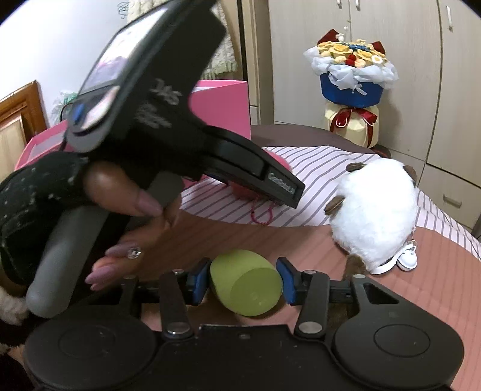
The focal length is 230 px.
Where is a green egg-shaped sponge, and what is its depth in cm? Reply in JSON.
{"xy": [246, 283], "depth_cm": 10.6}
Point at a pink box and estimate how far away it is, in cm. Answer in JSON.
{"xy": [219, 102], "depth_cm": 24.3}
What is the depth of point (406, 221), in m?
0.127
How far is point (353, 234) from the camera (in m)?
0.141
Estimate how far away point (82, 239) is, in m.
0.084
